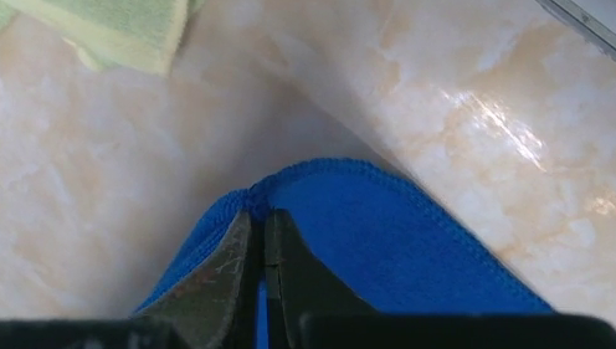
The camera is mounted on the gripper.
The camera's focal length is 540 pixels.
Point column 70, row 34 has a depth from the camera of 21 centimeters.
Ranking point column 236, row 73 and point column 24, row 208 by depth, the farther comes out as point column 24, row 208.
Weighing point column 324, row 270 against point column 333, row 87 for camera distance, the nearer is point column 324, row 270.
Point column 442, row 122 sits 20 centimeters from the camera.
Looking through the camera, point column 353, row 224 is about 23 centimeters away.
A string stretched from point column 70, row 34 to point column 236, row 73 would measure 7 centimeters.
